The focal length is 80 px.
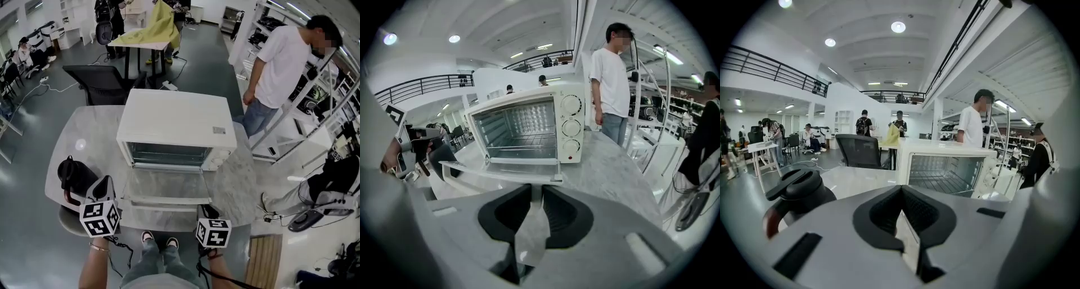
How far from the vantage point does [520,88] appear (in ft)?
11.160

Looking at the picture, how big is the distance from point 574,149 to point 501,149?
35.7 centimetres

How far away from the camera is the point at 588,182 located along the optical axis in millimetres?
231

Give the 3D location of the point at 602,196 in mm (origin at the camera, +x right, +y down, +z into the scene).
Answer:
(172, 145, 178)

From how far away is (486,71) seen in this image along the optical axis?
314.9cm

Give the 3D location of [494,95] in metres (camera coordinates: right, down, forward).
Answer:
(-2.210, -2.411, 3.676)

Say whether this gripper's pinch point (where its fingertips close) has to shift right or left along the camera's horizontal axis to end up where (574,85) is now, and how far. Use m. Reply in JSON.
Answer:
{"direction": "right", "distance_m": 0.091}

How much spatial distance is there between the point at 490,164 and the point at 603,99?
39.95 inches

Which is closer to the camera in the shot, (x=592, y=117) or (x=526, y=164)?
(x=526, y=164)

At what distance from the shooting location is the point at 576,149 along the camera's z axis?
0.846ft

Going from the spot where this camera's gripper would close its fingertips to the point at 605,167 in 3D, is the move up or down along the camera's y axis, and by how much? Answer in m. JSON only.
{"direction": "down", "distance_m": 0.036}

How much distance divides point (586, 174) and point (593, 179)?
0.031 meters

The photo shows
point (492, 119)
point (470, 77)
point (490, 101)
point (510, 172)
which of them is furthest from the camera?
point (470, 77)

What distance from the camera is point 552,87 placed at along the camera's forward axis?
0.186 m

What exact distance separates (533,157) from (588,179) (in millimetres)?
217

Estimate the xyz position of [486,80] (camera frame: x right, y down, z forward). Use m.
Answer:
(-2.658, -3.210, 3.383)

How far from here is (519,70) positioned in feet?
13.862

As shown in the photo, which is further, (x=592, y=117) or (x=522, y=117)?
(x=592, y=117)

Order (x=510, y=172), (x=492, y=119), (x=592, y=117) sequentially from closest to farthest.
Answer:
(x=510, y=172)
(x=492, y=119)
(x=592, y=117)

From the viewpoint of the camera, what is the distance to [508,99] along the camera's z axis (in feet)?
0.718

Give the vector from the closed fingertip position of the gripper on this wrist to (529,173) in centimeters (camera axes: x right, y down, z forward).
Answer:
(-2.8, 5.9, 20.3)

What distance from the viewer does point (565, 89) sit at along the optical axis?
18.2 centimetres

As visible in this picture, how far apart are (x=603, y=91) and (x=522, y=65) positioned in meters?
5.662

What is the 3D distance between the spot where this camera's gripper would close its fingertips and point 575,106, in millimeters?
197

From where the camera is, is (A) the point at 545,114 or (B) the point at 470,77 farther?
(B) the point at 470,77

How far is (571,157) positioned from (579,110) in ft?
0.509

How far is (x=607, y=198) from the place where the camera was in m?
0.169
